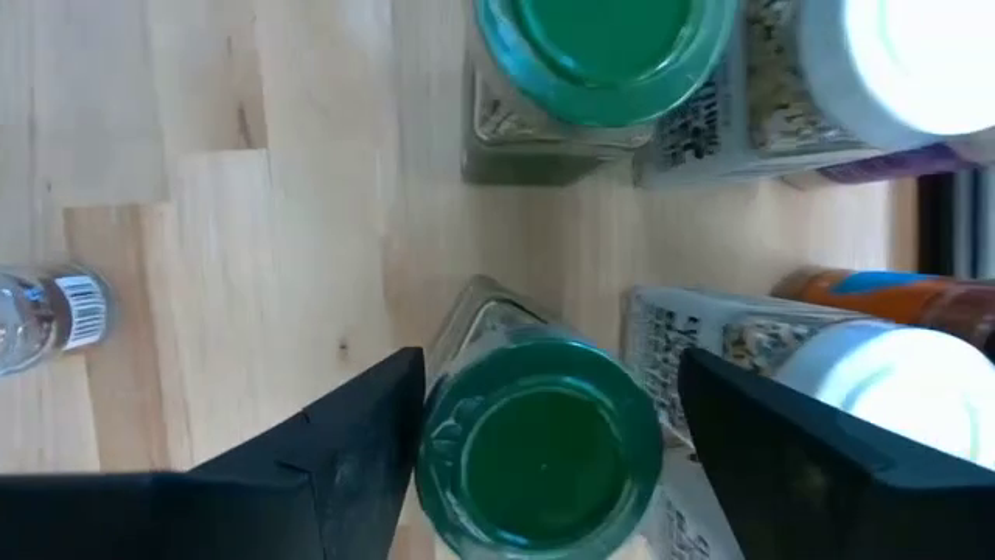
Could you work out how far sideways the hand has to go to line up with the green-capped spice jar located at <541, 451>, in centimetres? Use a full sentence.
The left-right offset of the green-capped spice jar located at <541, 451> with respect to the end effector is 0.5 cm left.
What's the camera depth reading for the green-capped spice jar located at <541, 451>, in centimetres? Use a full sentence.
The green-capped spice jar located at <541, 451> has a depth from the camera of 8.4 cm.
